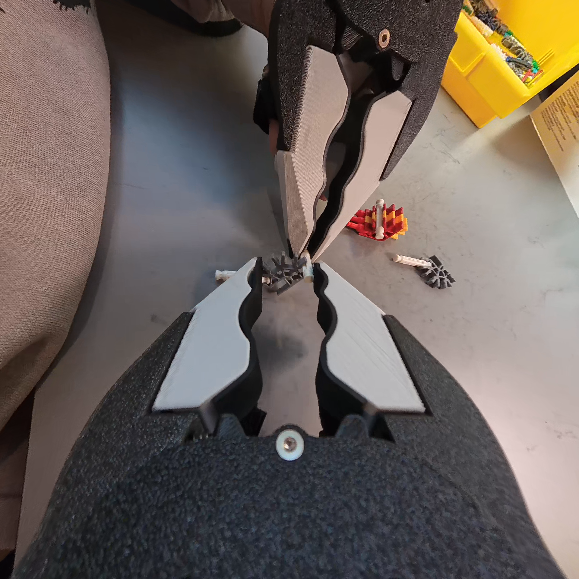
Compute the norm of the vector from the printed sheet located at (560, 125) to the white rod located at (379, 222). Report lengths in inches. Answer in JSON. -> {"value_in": 14.2}
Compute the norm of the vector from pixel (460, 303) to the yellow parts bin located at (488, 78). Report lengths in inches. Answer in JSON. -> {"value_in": 9.6}
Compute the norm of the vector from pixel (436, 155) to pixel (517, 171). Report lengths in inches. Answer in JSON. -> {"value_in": 5.2}
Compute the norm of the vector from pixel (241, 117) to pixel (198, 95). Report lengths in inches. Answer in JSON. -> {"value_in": 1.3}
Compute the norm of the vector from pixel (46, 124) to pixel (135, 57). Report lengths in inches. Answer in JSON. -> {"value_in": 4.2}
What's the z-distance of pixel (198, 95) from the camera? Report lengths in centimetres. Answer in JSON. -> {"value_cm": 18.3}
